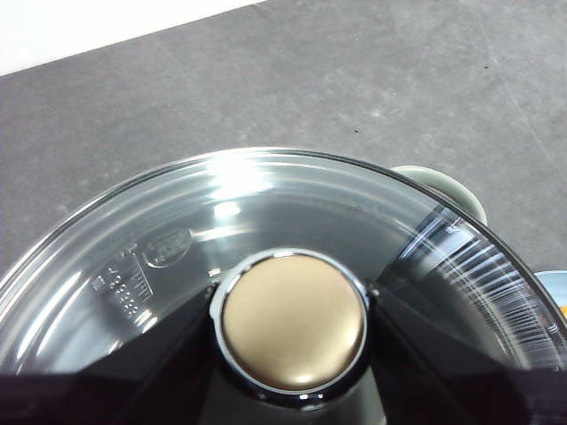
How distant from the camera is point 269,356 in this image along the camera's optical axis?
0.310 feet

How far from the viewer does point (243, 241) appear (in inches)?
8.66

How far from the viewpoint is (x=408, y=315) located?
10.4cm

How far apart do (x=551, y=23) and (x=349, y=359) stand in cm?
70.8

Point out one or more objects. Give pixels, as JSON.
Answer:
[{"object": "glass lid", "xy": [268, 195]}]

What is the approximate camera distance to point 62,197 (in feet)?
1.270

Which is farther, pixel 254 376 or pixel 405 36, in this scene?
pixel 405 36

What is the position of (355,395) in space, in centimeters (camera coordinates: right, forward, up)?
(2.2, 12.6, -5.6)

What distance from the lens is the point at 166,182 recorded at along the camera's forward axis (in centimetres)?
21.6

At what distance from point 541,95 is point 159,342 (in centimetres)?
55.5

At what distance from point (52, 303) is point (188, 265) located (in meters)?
0.062

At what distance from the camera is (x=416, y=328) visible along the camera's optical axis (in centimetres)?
9.6

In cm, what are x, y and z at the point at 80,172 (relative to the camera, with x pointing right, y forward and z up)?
(-20.0, 40.6, 4.0)

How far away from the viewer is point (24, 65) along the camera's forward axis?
507 millimetres

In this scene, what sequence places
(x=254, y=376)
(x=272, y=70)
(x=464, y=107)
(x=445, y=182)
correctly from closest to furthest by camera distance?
(x=254, y=376), (x=445, y=182), (x=464, y=107), (x=272, y=70)

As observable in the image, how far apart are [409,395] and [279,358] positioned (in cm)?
3.2

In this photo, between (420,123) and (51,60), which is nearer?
(420,123)

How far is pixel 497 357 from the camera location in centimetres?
18.8
